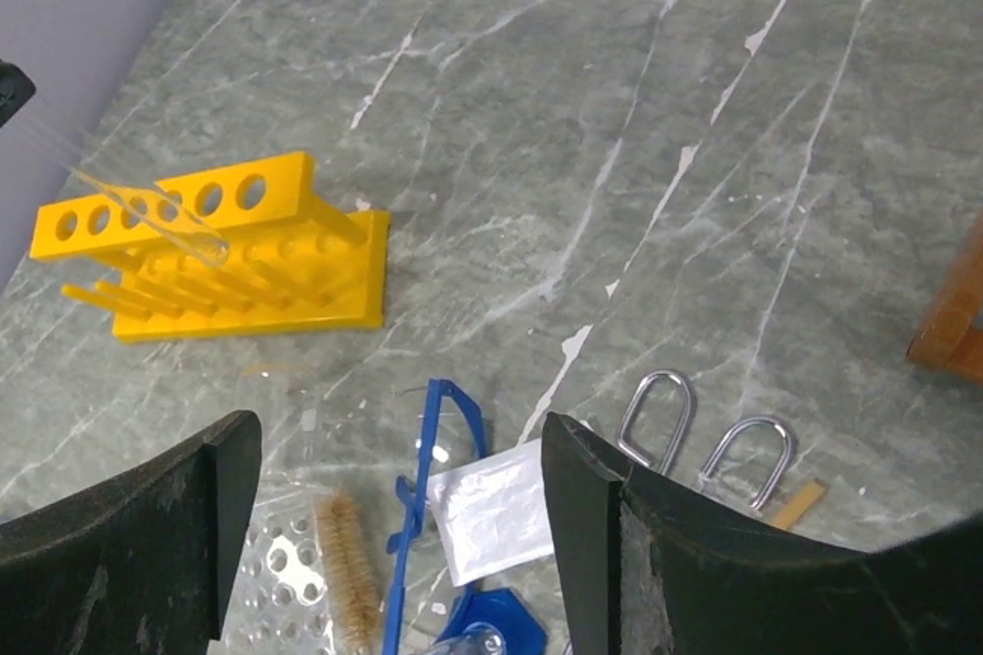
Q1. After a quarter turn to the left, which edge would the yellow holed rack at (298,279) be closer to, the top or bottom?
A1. bottom

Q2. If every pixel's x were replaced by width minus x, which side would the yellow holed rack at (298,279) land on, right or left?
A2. right

